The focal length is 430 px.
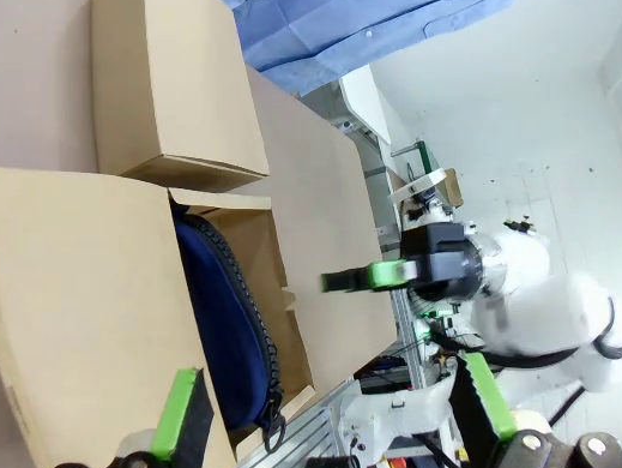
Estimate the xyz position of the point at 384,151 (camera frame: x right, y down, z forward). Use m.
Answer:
(0.362, -0.410, 2.121)

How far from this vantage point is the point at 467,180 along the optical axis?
11.405 feet

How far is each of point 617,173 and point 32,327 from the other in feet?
12.700

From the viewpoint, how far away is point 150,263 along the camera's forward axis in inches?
11.76

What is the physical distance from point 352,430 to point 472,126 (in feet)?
10.232

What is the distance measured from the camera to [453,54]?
9.287 feet

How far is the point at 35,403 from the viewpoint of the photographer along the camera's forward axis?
163 mm

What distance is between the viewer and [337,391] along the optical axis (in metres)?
1.034

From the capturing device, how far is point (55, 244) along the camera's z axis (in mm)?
212

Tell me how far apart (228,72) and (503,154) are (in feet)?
11.084

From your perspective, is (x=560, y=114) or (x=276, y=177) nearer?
(x=276, y=177)

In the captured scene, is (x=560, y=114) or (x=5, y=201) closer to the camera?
(x=5, y=201)

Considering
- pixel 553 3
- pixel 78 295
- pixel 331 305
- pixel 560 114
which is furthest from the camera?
pixel 560 114

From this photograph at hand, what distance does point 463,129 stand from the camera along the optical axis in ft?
11.480

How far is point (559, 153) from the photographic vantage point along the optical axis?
10.366ft

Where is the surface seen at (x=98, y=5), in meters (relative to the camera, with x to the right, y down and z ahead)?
(-0.228, -0.251, 0.388)

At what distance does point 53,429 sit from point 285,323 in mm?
355

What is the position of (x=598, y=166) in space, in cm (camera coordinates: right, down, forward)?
(236.3, -59.3, 301.4)

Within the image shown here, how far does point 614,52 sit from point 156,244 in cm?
380.7

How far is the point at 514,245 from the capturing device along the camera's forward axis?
1.733 ft

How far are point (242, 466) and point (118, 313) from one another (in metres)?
0.543

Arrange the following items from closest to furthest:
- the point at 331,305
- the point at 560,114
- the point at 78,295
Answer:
the point at 78,295 → the point at 331,305 → the point at 560,114

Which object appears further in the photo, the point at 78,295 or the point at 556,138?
the point at 556,138
